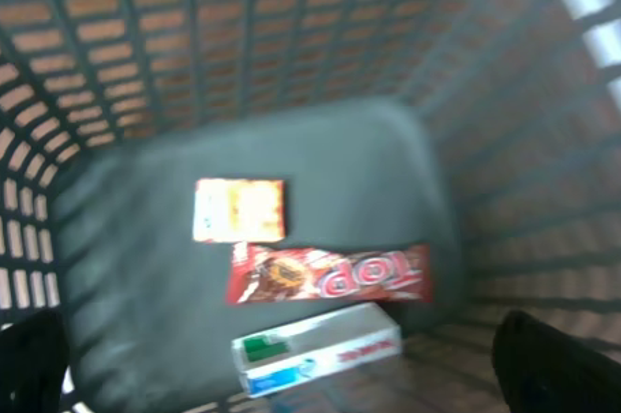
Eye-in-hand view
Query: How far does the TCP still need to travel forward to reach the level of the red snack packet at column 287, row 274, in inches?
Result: 9.2
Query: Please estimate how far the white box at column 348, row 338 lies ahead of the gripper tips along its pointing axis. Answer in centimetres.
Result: 18.2
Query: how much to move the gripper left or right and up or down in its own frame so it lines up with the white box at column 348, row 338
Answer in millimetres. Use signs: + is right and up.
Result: 53, -191
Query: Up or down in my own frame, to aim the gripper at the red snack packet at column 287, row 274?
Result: down
